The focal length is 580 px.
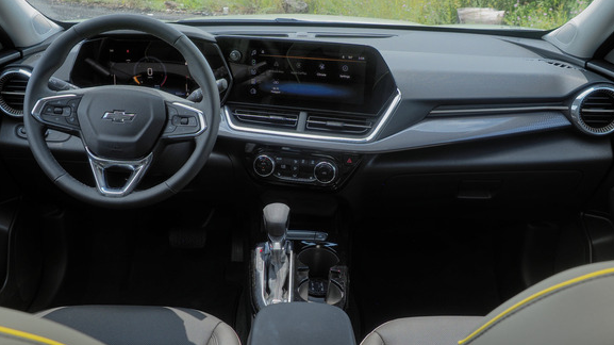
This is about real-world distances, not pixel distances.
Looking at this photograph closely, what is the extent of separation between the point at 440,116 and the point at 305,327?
123cm

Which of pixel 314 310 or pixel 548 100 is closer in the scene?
pixel 314 310

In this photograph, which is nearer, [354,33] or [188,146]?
[188,146]

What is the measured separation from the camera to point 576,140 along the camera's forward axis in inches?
86.8

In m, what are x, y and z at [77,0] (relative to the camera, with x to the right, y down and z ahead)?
(-1.04, -0.78, 2.59)

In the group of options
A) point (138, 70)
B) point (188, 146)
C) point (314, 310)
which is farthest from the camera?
point (138, 70)

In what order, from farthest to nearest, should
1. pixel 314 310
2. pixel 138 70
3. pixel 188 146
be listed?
1. pixel 138 70
2. pixel 188 146
3. pixel 314 310

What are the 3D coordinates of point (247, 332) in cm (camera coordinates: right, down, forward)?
(-24, 65, 236)

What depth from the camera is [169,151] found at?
1.95 meters

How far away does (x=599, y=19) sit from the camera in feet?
7.19

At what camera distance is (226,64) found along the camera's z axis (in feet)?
7.58

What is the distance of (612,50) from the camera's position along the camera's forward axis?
225 cm

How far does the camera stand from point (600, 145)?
86.4 inches

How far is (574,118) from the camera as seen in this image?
2149mm

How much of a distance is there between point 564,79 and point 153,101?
1467mm

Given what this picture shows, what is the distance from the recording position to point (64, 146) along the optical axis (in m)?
2.22

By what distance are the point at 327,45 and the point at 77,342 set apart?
1759 mm

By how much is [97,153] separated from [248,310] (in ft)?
3.13

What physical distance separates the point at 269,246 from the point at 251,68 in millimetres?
721

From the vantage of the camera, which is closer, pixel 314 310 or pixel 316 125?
pixel 314 310

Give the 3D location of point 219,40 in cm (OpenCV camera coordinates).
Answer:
(-35, -52, 231)

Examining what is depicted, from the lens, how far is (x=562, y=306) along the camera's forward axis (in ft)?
2.20

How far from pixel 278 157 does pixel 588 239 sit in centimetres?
132
